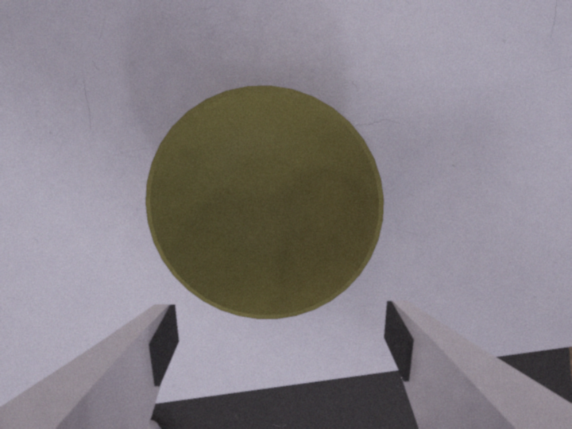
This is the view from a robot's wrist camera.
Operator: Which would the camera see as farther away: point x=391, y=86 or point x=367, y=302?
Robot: It's point x=367, y=302.
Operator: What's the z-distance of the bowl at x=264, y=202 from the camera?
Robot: The bowl at x=264, y=202 sits about 0.259 m away.
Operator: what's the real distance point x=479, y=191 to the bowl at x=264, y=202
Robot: Roughly 0.154 m in a straight line.
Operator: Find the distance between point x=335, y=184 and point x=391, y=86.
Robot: About 0.076 m apart.
